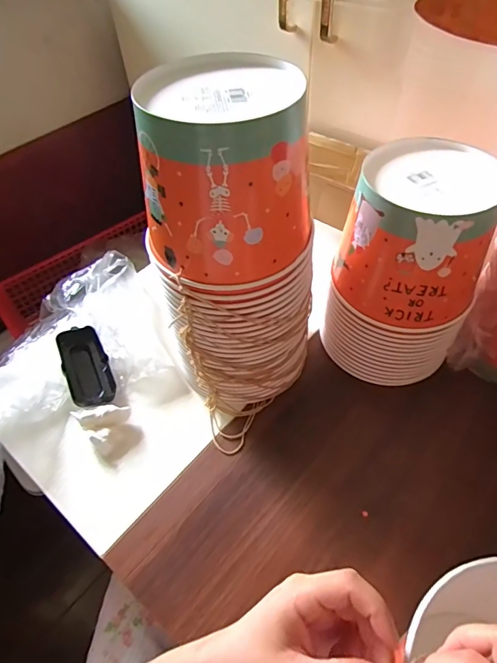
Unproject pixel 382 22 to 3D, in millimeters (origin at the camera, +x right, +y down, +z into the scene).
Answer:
(160, -368, 518)

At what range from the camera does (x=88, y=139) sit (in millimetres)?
1129

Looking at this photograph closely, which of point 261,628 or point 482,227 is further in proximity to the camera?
point 482,227

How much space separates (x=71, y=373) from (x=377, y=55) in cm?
55.1

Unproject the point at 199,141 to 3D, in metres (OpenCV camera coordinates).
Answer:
(-0.036, -0.139, 0.319)

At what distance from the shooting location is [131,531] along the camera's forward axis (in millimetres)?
438

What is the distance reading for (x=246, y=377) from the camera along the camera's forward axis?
1.577 ft

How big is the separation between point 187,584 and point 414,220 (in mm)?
390

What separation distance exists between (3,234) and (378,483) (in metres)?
1.11

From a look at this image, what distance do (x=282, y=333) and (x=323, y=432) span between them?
135mm

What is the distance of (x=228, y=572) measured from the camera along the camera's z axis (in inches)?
16.17

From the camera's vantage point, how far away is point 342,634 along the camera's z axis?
27.5 centimetres

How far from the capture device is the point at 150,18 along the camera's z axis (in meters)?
0.91

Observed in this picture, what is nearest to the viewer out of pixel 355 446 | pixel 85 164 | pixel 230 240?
pixel 230 240

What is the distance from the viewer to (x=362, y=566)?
40.8cm

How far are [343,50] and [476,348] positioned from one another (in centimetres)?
41.7

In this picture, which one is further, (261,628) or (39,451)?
(39,451)

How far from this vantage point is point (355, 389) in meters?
0.53

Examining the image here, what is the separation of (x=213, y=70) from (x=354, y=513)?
0.44 m

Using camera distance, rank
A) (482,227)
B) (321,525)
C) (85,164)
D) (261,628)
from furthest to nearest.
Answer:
(85,164) > (321,525) > (482,227) > (261,628)

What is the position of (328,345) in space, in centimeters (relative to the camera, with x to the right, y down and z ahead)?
(10.3, 1.8, 56.1)

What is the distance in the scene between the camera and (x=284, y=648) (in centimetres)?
25.1

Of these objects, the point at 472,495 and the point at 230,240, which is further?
the point at 472,495
